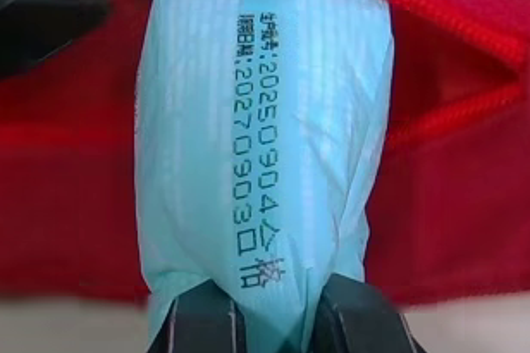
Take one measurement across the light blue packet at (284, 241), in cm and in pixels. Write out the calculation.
Real size ≈ 3.3 cm
Opposite edges: (137, 219), (365, 253)
Size in pixels = √((365 − 137)² + (253 − 219)²) = 231 px
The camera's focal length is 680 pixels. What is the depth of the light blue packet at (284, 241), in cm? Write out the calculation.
Depth = focal length × real size / size in pixels = 680 × 3.3 / 231 = 9.7 cm
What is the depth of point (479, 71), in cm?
12.4
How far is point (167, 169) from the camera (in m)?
0.094
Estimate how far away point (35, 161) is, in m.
0.161
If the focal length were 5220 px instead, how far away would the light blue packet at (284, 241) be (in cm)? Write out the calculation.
Depth = focal length × real size / size in pixels = 5220 × 3.3 / 231 = 74.6 cm
